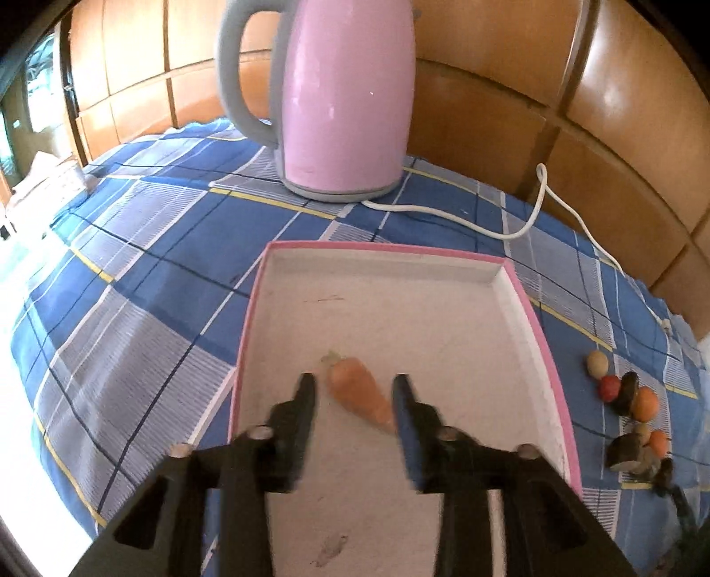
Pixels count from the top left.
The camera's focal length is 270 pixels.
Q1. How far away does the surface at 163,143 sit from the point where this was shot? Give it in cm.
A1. 39.5 centimetres

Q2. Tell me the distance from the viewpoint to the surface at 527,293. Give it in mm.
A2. 224 millimetres

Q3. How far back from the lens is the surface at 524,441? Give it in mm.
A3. 138 millimetres

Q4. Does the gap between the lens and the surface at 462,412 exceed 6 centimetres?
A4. yes

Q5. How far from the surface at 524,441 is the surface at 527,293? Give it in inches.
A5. 5.7 inches

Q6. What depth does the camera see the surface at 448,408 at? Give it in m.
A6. 0.151 metres

